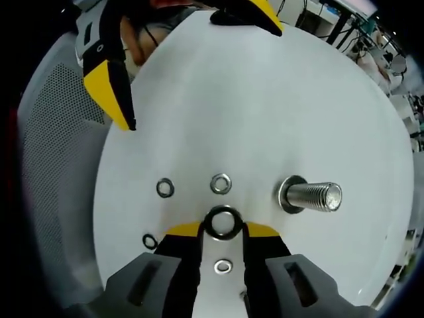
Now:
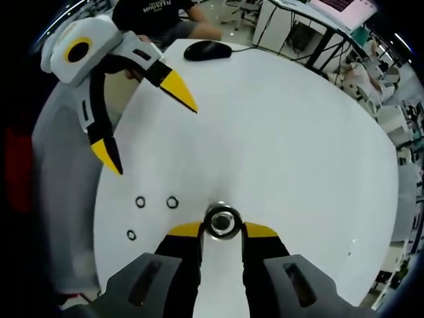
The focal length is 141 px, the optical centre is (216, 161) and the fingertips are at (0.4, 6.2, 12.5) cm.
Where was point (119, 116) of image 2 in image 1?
[134, 76]
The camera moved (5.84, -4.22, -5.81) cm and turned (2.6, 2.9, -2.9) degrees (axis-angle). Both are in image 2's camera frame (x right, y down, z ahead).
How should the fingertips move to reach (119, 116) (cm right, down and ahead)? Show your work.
Same point in image 1: (134, 76)
Lens distortion: too large to triangulate
Depth by eye: about 21.9 cm
Right of the camera: about -19.2 cm
Down from the camera: about -8.9 cm
From the fingertips = (right, down, depth) - fingertips = (-19.2, -8.9, 21.9) - (0.4, 6.2, 12.5) = (-19.6, -15.1, 9.4) cm
Between the fingers? no
